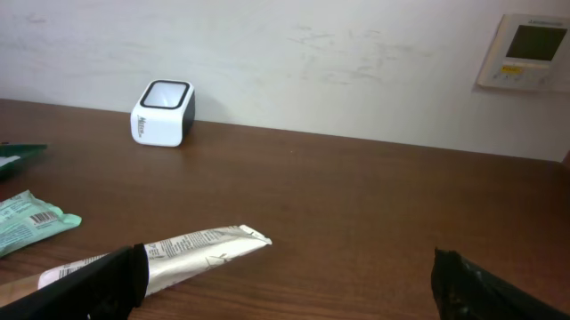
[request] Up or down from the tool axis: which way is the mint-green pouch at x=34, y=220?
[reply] Down
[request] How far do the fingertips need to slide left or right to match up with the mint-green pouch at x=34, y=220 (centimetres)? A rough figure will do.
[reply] Left: 26 cm
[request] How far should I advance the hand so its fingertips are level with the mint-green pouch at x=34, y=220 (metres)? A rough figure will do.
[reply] 0.17 m
